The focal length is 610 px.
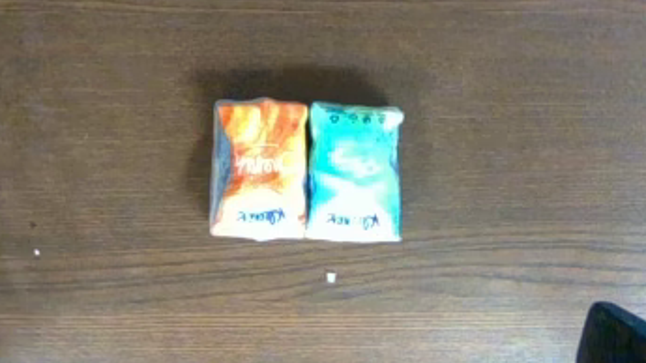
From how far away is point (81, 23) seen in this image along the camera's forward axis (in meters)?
0.334

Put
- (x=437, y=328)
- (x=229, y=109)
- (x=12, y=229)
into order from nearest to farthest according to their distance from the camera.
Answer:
1. (x=229, y=109)
2. (x=12, y=229)
3. (x=437, y=328)

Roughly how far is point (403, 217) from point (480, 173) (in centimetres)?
5.3

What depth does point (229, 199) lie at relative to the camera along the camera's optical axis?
1.071 ft

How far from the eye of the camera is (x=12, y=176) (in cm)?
34.2

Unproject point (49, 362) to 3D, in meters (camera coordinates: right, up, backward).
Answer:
(-0.162, -0.107, -0.360)

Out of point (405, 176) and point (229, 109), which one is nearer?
point (229, 109)

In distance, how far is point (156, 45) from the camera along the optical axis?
0.340 meters

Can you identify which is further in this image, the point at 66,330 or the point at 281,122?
the point at 66,330

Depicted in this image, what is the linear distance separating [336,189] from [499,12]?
0.475 ft

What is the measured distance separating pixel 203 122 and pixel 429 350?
0.193 meters

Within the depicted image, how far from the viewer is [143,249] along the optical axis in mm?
356

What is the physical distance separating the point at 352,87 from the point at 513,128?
0.327 feet

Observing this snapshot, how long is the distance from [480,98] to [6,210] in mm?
285

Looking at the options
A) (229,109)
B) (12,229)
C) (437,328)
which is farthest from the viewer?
(437,328)

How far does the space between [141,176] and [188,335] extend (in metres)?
0.099

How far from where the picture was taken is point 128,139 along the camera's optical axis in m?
0.346

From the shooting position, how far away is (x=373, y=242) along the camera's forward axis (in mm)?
369

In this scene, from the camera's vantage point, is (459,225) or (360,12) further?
(459,225)

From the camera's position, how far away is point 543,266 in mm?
382

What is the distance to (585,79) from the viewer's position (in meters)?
0.368

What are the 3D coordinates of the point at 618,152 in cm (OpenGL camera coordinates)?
(17.8, 1.8, -37.7)

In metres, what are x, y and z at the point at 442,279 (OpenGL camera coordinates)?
(0.071, -0.058, -0.376)
